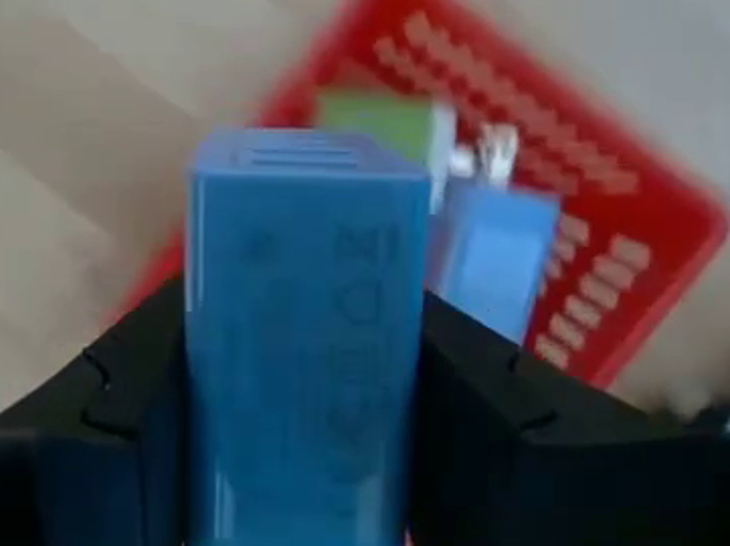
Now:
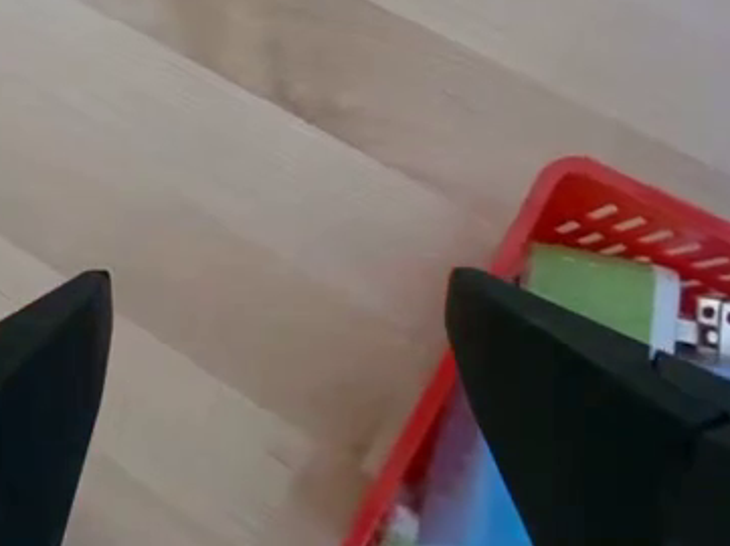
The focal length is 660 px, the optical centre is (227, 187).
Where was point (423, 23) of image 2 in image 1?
out of view
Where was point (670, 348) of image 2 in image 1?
[446, 162]
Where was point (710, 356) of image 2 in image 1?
[479, 176]
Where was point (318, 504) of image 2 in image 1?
[107, 296]
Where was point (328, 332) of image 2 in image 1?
[137, 129]
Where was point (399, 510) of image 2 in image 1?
hidden
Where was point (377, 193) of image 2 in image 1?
out of view
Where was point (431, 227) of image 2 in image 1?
[256, 33]
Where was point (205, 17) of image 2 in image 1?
out of view
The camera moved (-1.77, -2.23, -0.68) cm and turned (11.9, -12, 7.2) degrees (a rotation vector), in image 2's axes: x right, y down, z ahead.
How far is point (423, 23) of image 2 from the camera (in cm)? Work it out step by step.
In image 1: out of view, so can't triangulate
Depth ≈ 22.4 cm
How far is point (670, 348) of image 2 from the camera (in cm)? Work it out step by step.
In image 1: (446, 162)
Lens distortion: small
Without the rotation = (446, 162) rotated by (-11.9, 12, -7.2) degrees = (620, 265)
Parallax in y = 265 - 348 = -83 px
Pixels from centre = 265 - 187 = 78 px
Depth = (focal length · move down - pixels from centre · move ahead) / parallax = (660 · (-2.23) - 78 · (-0.68)) / (-83) = (-1471.8 - (-53.04)) / (-83) = -1418.76 / (-83) = 17.1 cm
